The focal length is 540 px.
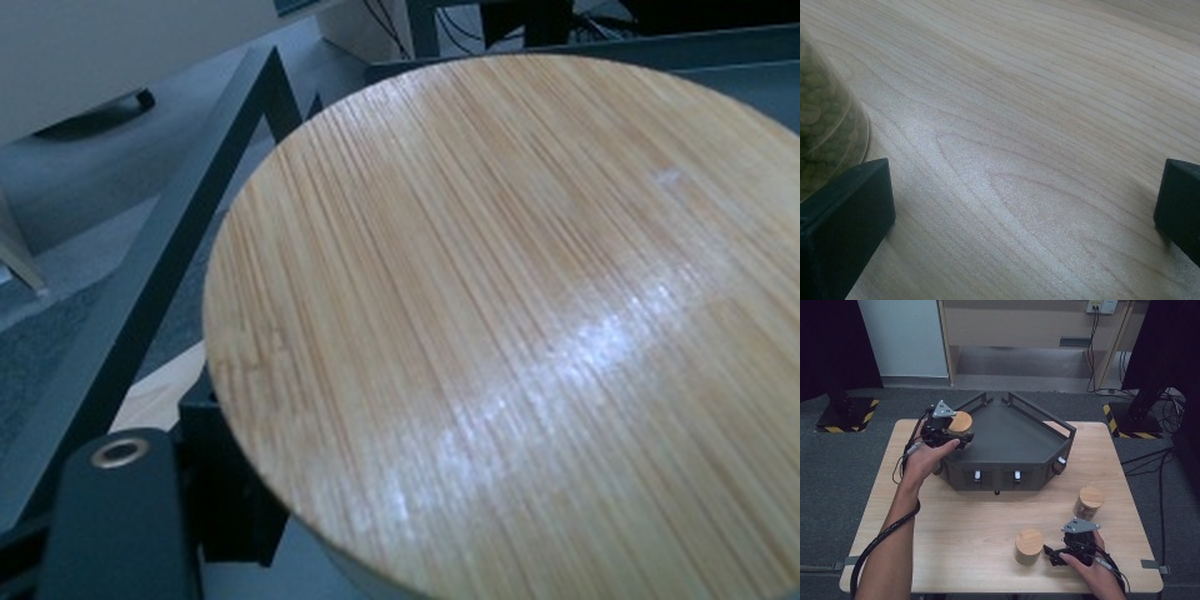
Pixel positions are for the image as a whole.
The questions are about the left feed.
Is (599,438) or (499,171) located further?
(499,171)

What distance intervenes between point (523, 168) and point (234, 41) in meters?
1.584

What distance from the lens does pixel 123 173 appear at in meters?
1.739

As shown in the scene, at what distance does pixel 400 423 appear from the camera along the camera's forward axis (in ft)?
0.210

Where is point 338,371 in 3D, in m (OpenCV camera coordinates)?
(-0.007, 0.009, 0.069)

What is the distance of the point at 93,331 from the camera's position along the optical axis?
152mm

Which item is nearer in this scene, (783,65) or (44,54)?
(783,65)

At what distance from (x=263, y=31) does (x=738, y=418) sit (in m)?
1.647

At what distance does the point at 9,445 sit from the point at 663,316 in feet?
4.642

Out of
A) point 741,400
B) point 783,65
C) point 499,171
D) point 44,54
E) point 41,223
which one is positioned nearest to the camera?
point 741,400

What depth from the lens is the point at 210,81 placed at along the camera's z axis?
2.009 meters

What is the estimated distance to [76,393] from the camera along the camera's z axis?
0.139 metres

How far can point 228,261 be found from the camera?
0.081 m

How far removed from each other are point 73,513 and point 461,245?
0.061 m

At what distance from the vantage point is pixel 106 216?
1.621m

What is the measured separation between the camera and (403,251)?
79 millimetres

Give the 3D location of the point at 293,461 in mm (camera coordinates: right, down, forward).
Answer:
(-12, 18, 63)
